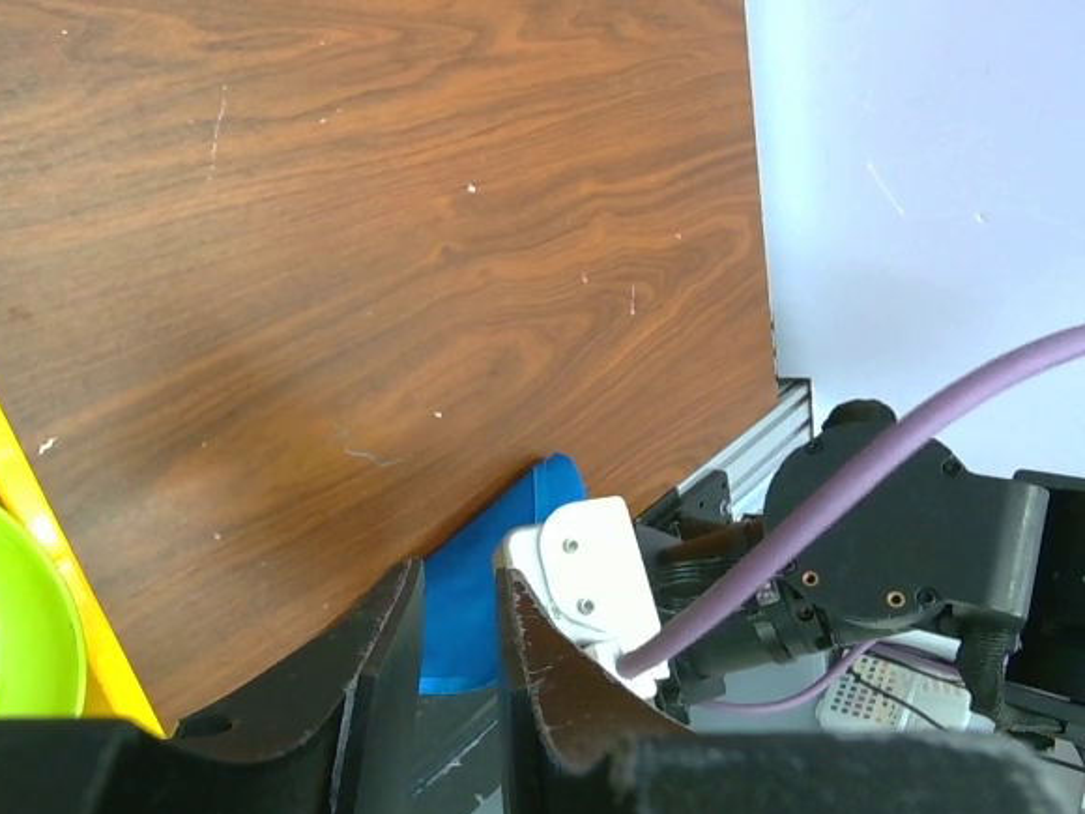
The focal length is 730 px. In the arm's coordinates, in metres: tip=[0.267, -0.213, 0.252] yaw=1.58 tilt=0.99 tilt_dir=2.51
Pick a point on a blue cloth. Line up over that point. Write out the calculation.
Blue cloth: pixel (459, 603)
Where the gripper would land: (108, 461)
Offset right in the picture ≈ 0.176 m
Offset up in the picture ≈ -0.095 m
Picture right, in the arm's axes = (cos(yaw), sin(yaw)) = (cos(1.58), sin(1.58)) = (-0.009, 1.000)
Picture up, in the arm's axes = (-sin(yaw), cos(yaw)) = (-1.000, -0.009)
Move = offset right × picture right + offset up × picture up = 0.176 × (-0.009, 1.000) + (-0.095) × (-1.000, -0.009) = (0.093, 0.177) m
Target = tip + move = (0.267, -0.213) + (0.093, 0.177) = (0.360, -0.036) m
Distance to move = √(0.093² + 0.177²) = 0.200 m
Lined up before the move (within 0.02 m)? 0.200 ≥ 0.02, so no
